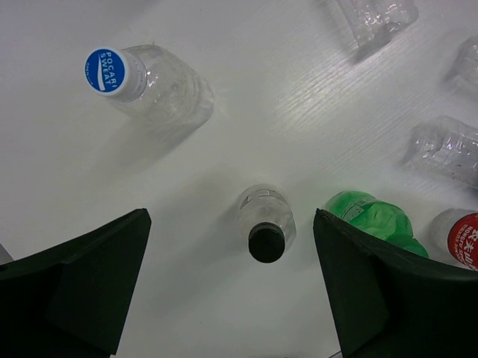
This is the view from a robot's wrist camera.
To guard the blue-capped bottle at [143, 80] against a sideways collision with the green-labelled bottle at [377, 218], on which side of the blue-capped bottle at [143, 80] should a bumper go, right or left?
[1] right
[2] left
1

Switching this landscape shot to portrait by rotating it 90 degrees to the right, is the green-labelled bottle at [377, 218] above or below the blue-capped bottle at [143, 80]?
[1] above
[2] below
2

